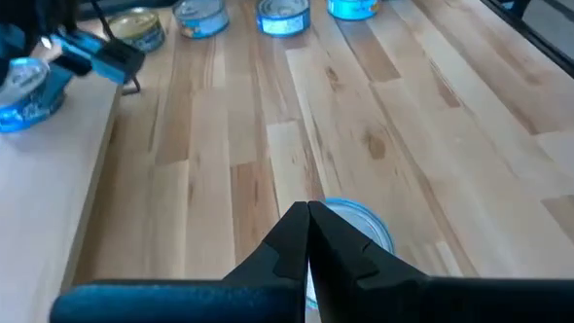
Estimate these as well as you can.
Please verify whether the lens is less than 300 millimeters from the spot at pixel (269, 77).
no
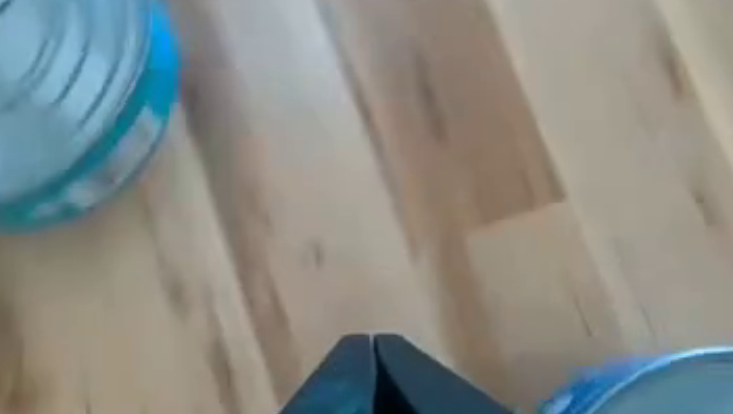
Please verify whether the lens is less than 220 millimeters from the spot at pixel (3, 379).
yes
